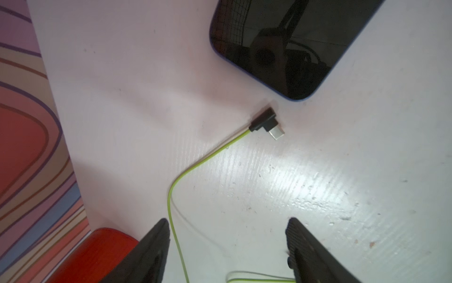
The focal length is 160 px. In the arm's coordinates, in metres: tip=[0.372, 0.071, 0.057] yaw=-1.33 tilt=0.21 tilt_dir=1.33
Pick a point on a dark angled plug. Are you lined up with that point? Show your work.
Dark angled plug: at (266, 120)
Going straight down, the gripper lands at: (236, 181)
Gap right in the picture ≈ 0.020 m
Gap up in the picture ≈ 0.054 m
Picture right, in the arm's axes = (cos(yaw), sin(yaw)) = (cos(-1.33), sin(-1.33)) = (0.238, -0.971)
Picture up, in the arm's axes = (-sin(yaw), cos(yaw)) = (0.971, 0.238)
Move = gap right · picture right + gap up · picture up = 0.020 · (0.238, -0.971) + 0.054 · (0.971, 0.238) = (0.057, -0.007) m
Goal = tip + move = (0.372, 0.071) + (0.057, -0.007) = (0.429, 0.064) m
Distance to move = √(0.057² + (-0.007)²) = 0.057 m
Lined up (within 0.02 m)? 0.057 ≥ 0.02, so no
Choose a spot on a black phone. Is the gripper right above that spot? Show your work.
Black phone: at (284, 40)
Going straight down, the gripper lands at: (236, 181)
Gap right in the picture ≈ 0.027 m
Gap up in the picture ≈ 0.096 m
Picture right, in the arm's axes = (cos(yaw), sin(yaw)) = (cos(-1.33), sin(-1.33)) = (0.238, -0.971)
Picture up, in the arm's axes = (-sin(yaw), cos(yaw)) = (0.971, 0.238)
Move = gap right · picture right + gap up · picture up = 0.027 · (0.238, -0.971) + 0.096 · (0.971, 0.238) = (0.100, -0.003) m
Goal = tip + move = (0.372, 0.071) + (0.100, -0.003) = (0.472, 0.068) m
Distance to move = √(0.100² + (-0.003)²) = 0.100 m
Lined up (within 0.02 m)? 0.100 ≥ 0.02, so no
